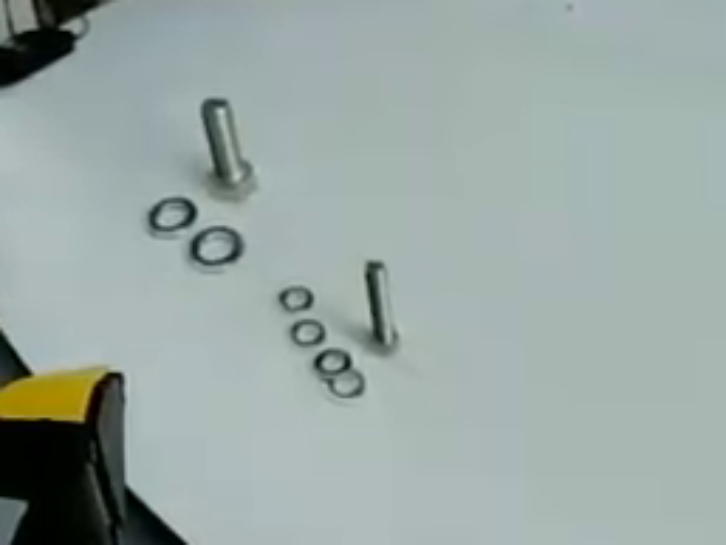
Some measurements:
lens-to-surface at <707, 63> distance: 48.2 centimetres
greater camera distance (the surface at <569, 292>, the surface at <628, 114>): The surface at <628, 114>
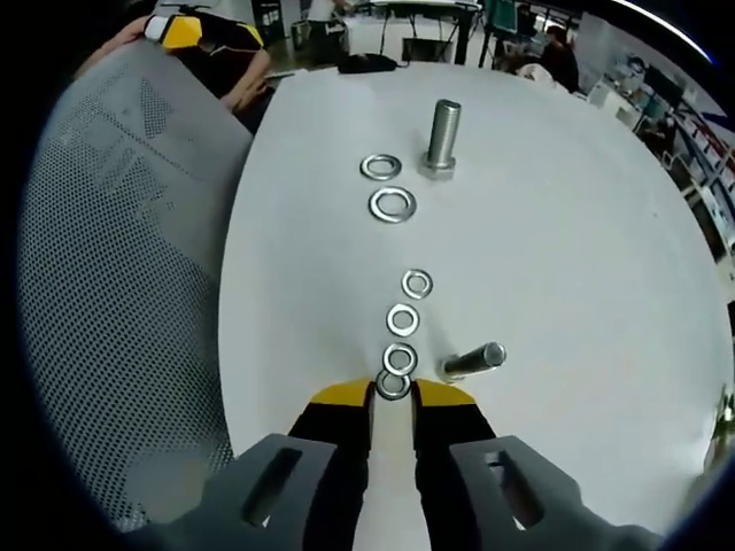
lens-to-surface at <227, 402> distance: 11.5 centimetres
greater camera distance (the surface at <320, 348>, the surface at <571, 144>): The surface at <571, 144>
